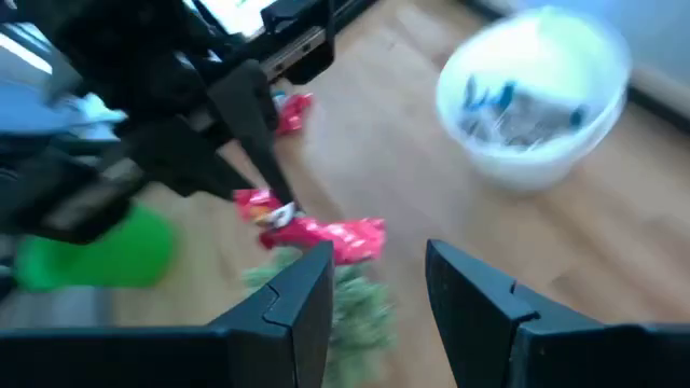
The lateral offset of the round white plastic bucket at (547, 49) from the gripper fingertips is 18 centimeters to the right.
The round white plastic bucket lies at roughly 33 centimeters from the camera.
Moving straight along its axis, the tool tip reaches the level of the smaller red packet at (360, 252) after 3 centimeters.
